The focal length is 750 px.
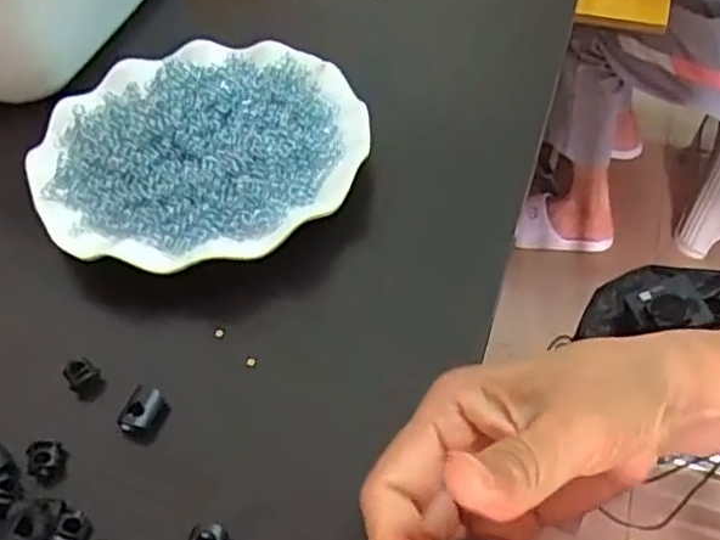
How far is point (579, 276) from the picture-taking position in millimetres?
1298

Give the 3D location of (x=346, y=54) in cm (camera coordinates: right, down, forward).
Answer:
(-1.5, -23.7, 81.0)

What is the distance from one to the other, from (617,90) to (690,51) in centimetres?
11.9

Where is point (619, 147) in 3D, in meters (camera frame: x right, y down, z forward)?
(0.501, -0.235, 1.389)

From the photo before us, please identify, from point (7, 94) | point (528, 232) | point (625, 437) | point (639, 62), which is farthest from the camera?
point (528, 232)

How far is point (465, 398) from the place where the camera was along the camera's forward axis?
26.3cm

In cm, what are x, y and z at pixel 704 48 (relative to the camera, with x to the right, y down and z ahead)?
(49.7, -32.0, 102.1)

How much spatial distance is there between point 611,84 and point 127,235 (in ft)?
2.957

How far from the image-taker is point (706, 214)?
1189 millimetres

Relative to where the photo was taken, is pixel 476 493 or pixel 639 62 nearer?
pixel 476 493

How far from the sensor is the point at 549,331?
123.1 centimetres

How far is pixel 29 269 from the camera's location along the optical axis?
480 millimetres

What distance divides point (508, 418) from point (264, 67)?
11.29 inches

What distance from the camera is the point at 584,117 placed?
1144 millimetres

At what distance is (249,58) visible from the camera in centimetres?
46.4

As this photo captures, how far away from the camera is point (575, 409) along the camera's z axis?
0.243 metres

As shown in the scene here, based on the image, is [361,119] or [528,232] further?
[528,232]

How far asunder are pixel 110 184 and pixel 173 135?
0.042m

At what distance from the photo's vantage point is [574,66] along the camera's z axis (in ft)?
3.498

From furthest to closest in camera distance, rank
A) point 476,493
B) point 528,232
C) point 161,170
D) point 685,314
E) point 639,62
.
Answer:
point 528,232
point 639,62
point 685,314
point 161,170
point 476,493

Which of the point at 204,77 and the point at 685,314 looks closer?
the point at 204,77

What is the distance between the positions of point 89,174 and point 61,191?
0.017 metres

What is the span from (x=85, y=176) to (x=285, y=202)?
108mm
